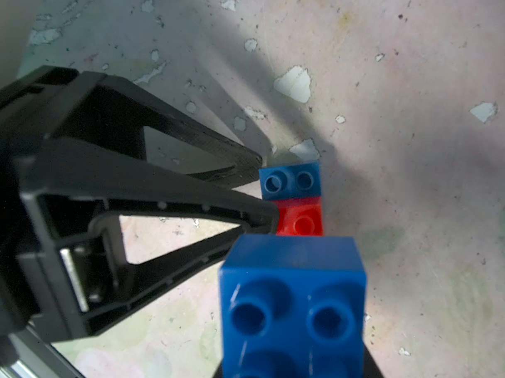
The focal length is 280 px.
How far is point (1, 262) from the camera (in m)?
0.074
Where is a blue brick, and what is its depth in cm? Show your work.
Location: (292, 181)
Opposite edges: (261, 185), (319, 178)
Size in pixels = √((319 - 261)² + (185 - 178)²) = 58 px
Actual size ≈ 3.1 cm
Distance from the camera = focal length · actual size / size in pixels = 280 · 3.1 / 58 = 15.0 cm
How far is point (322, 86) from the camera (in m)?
0.157
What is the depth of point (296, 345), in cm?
6.8
